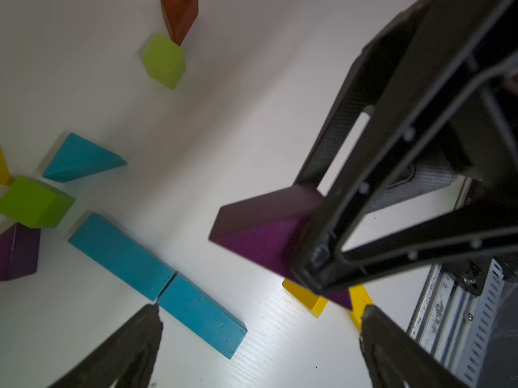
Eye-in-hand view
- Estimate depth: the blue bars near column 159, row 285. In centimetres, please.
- About 20.3 centimetres.
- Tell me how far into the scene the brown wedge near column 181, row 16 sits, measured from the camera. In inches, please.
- About 9.0 inches.
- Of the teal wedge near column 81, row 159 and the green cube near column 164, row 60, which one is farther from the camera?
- The green cube.
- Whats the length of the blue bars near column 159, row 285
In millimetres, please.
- About 90 millimetres.
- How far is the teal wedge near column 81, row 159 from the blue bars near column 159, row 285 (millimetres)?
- About 125 millimetres.
